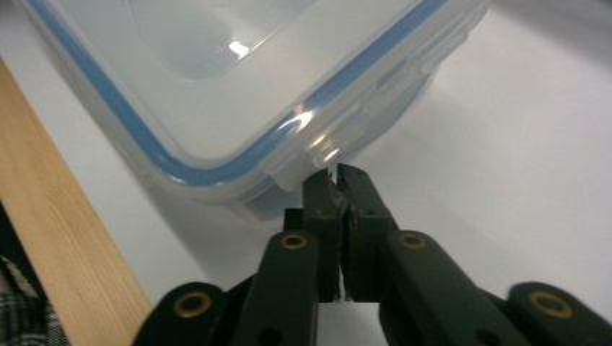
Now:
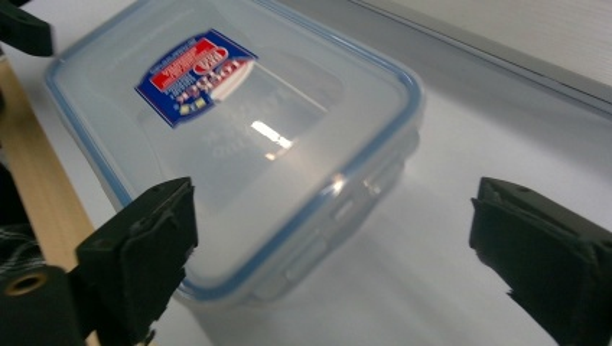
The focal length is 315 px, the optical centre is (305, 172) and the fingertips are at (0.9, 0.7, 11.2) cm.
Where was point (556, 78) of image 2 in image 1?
out of view
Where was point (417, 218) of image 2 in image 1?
[446, 132]
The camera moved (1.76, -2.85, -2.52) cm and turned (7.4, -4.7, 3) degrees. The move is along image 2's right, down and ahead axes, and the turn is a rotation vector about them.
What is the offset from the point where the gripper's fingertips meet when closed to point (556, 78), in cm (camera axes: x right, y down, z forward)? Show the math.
Match in image 1: out of view, so can't triangulate
Estimated depth ≈ 18.0 cm
Right of the camera ≈ 14.5 cm
Down from the camera ≈ -5.5 cm
From the fingertips = (right, down, depth) - fingertips = (14.5, -5.5, 18.0) - (0.9, 0.7, 11.2) = (13.6, -6.2, 6.8) cm
Is that point where the fingertips would close? no
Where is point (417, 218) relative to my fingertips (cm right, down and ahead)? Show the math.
Match in image 1: (446, 132)
Lens distortion: small
Corrected for the turn = (446, 132) rotated by (-7.4, 4.7, -3) degrees = (475, 164)
Parallax in x = 475 - 417 = 58 px
Pixels from centre = 475 - 305 = 170 px
Depth = (focal length * move right - pixels from centre * move ahead) / parallax = (315 * 1.76 - 170 * (-2.52)) / 58 = (554.4 - (-428.4)) / 58 = 982.8 / 58 = 16.9 cm
Right of the camera = (x - centre x) * depth / focal length = (417 - 305) * 16.9 / 315 = 6.0 cm
Down from the camera = (y - centre y) * depth / focal length = (218 - 172) * 16.9 / 315 = 2.5 cm
From the fingertips = (right, down, depth) - fingertips = (6.0, 2.5, 16.9) - (0.9, 0.7, 11.2) = (5.1, 1.8, 5.7) cm
Is that point where the fingertips would close? no
